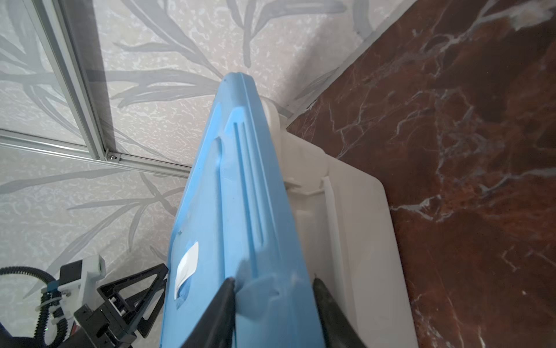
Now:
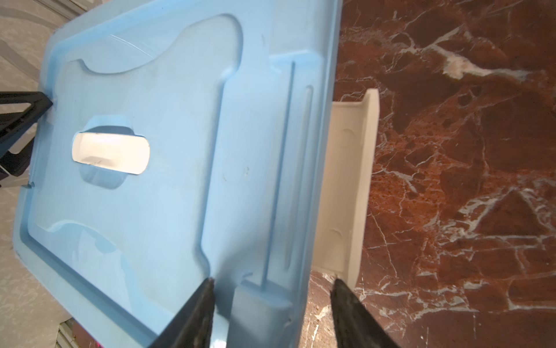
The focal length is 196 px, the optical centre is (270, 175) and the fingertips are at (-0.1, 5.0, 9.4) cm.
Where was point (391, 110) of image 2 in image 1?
[467, 105]
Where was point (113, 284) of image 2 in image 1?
out of view
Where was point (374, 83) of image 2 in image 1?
[428, 94]
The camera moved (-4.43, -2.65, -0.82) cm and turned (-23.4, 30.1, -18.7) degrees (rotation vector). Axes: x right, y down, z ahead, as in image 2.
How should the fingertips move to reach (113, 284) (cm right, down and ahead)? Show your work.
In image 1: out of view, so can't triangulate
Estimated depth ≈ 13.6 cm
Right of the camera ≈ -10.9 cm
Down from the camera ≈ 7.1 cm
Offset = (right, down, depth) - fingertips = (-10.9, 7.1, 13.6) - (-0.1, 5.0, 9.4) = (-10.8, 2.1, 4.2) cm
Between the fingers? no
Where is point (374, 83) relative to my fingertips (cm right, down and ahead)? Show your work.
In image 1: (428, 94)
Lens distortion: small, but non-square pixels can throw off triangulation
Estimated depth ≈ 23.7 cm
Right of the camera ≈ 12.6 cm
Down from the camera ≈ -10.4 cm
Offset = (right, down, depth) - fingertips = (12.6, -10.4, 23.7) - (-0.1, 5.0, 9.4) = (12.7, -15.4, 14.3) cm
Between the fingers? no
